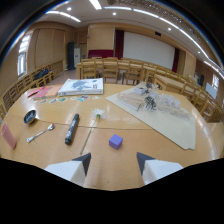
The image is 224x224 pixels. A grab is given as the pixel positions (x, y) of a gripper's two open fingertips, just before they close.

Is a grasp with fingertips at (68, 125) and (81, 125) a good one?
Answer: Yes

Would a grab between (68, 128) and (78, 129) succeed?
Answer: Yes

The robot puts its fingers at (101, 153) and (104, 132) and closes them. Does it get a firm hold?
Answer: No

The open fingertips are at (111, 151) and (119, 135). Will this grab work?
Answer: Yes

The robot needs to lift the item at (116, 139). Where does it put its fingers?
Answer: [[108, 139], [123, 147]]

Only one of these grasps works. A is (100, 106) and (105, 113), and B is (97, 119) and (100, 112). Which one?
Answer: B

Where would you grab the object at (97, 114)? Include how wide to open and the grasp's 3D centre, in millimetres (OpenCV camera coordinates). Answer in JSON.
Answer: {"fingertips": [[90, 115], [107, 115]], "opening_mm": 66, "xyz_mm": [-52, 11, 343]}

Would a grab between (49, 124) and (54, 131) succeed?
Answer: Yes

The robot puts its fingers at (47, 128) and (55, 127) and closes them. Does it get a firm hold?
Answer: No

